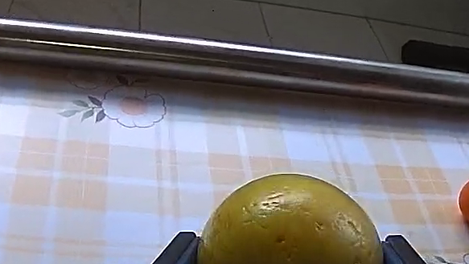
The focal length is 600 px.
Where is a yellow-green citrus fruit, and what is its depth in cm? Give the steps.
Position in the image: (291, 252)
Endpoints: (198, 263), (382, 263)
Size in the image = 382 - 198 = 184 px
Physical size ≈ 4.1 cm
Depth = focal length · physical size / size in the image = 600 · 4.1 / 184 = 13.4 cm
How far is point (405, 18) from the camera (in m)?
1.601
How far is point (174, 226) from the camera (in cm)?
29.3
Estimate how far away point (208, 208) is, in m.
0.310
